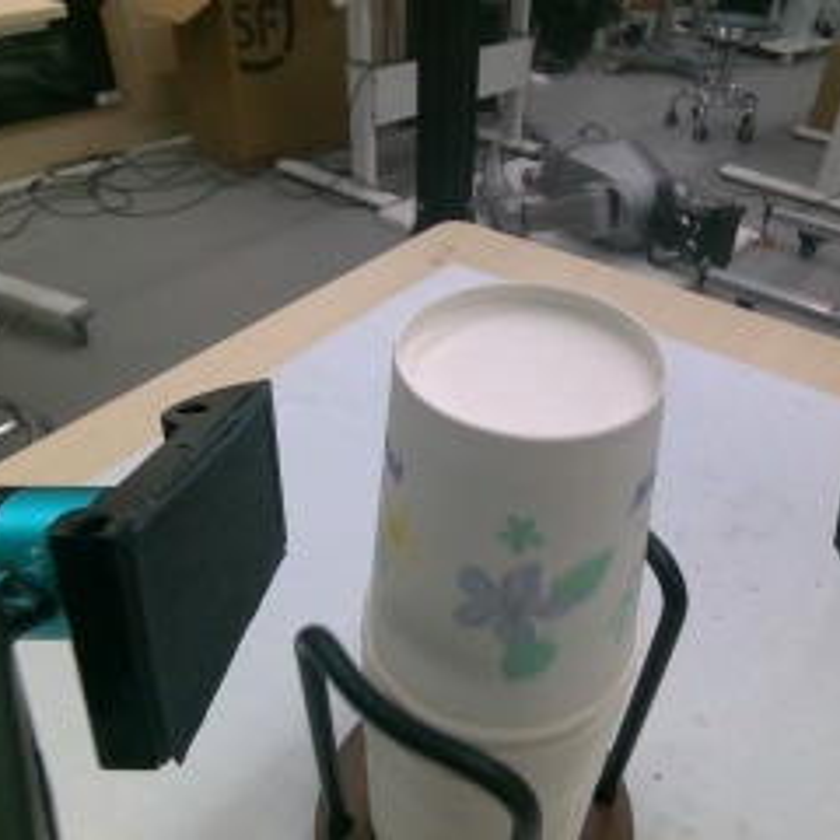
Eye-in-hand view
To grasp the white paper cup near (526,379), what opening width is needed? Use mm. 54 mm wide.
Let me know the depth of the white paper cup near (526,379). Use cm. Looks like 15.5 cm.
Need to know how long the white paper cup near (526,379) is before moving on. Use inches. Probably 3.9 in.
